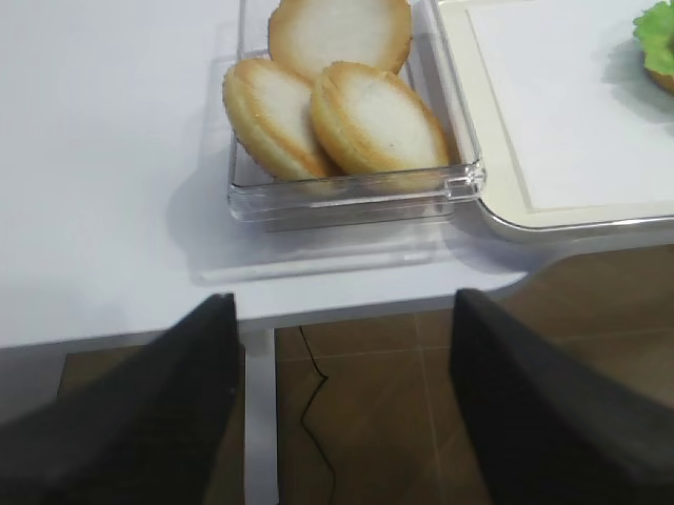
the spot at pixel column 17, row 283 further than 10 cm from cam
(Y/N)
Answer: Y
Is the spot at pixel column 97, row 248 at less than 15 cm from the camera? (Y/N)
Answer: N
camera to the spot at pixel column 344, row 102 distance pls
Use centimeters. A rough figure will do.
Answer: Roughly 29 cm
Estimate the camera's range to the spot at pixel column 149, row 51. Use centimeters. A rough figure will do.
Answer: Roughly 43 cm
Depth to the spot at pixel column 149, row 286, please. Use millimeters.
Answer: Roughly 290 mm
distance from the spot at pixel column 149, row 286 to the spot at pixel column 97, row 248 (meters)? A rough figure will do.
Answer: Roughly 0.05 m
